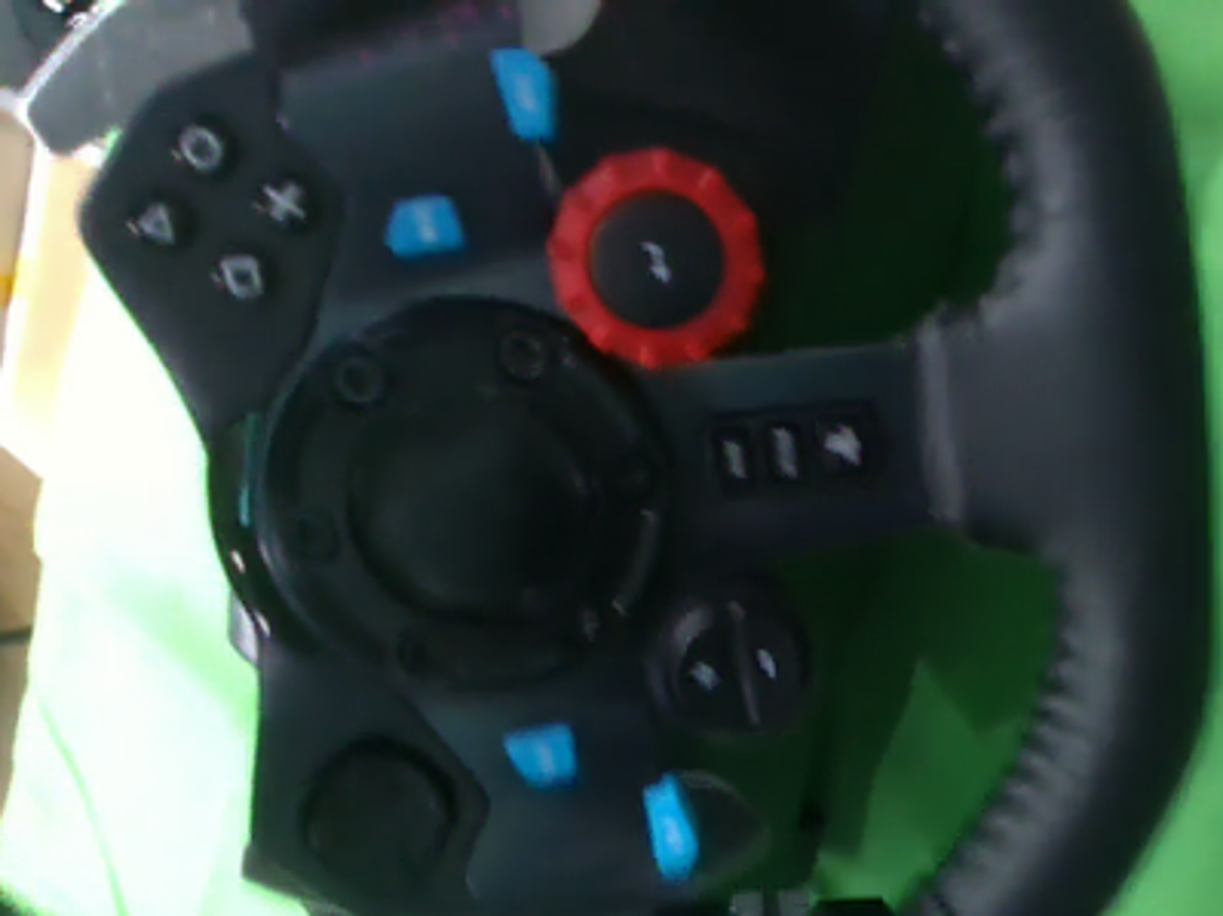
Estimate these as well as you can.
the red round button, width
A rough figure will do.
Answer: 3 cm
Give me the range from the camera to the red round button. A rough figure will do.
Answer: 23 cm
